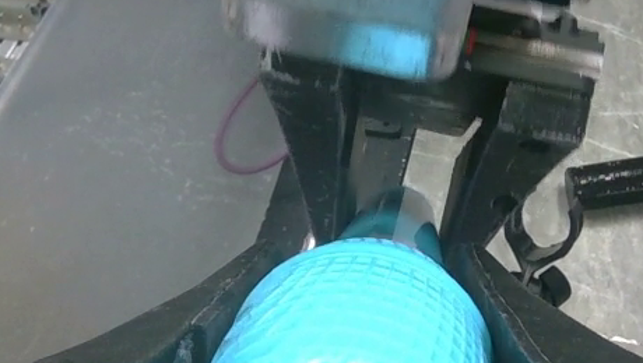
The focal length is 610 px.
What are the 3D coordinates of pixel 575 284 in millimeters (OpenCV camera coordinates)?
(209, 85, 480)

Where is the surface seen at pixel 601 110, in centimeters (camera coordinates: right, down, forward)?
(26.6, -6.7, 54.8)

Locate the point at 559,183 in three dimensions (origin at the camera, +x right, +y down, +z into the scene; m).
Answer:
(0.214, 0.002, 0.525)

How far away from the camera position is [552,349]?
7.8cm

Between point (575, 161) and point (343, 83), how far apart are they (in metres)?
0.44

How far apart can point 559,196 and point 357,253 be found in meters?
0.47

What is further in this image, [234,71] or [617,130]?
[234,71]

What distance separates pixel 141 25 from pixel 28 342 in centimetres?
37.9

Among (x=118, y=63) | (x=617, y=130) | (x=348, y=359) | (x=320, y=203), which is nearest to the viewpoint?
(x=348, y=359)

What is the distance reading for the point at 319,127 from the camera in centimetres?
16.4

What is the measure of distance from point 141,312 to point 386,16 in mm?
512

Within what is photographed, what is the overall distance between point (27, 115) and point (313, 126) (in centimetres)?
65.5

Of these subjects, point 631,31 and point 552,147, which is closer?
point 552,147

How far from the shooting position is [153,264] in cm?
58.7

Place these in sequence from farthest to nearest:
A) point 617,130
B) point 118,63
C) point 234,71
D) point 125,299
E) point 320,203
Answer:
point 118,63
point 234,71
point 125,299
point 617,130
point 320,203

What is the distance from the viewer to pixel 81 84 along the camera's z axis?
730mm

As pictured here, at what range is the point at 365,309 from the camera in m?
0.09

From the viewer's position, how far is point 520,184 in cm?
16.6

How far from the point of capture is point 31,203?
0.66m

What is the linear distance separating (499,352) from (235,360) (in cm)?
4.0

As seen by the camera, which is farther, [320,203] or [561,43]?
[320,203]

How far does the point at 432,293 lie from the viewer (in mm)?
95

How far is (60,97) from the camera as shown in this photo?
28.66 inches
